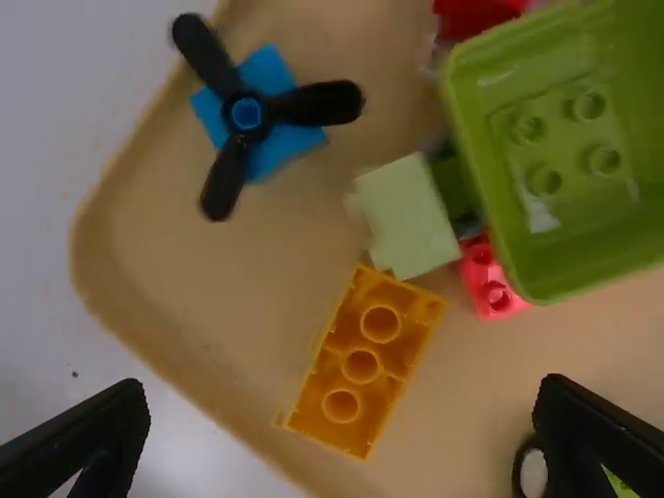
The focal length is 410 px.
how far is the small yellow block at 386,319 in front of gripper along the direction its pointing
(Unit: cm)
4.2
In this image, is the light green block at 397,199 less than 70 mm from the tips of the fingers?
yes
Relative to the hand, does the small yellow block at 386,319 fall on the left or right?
right
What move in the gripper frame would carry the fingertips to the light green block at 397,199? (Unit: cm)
1.6 to the right, then 3.5 up, then 4.2 forward
